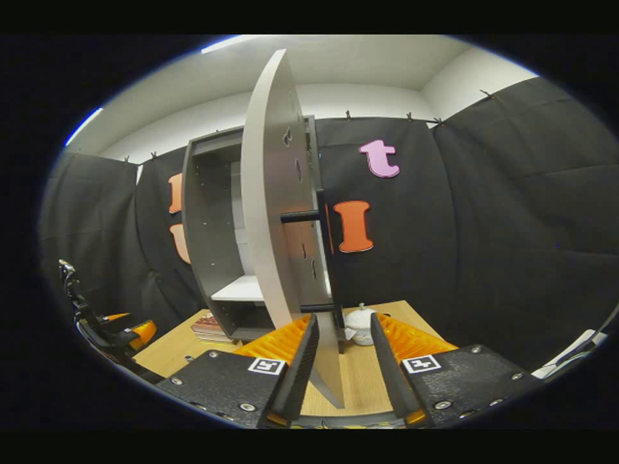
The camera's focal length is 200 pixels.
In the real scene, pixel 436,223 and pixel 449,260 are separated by 27 centimeters, point to point.
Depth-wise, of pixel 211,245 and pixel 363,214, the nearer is pixel 211,245.
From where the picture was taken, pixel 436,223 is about 92 centimeters away.
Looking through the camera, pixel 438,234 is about 93 centimeters away.
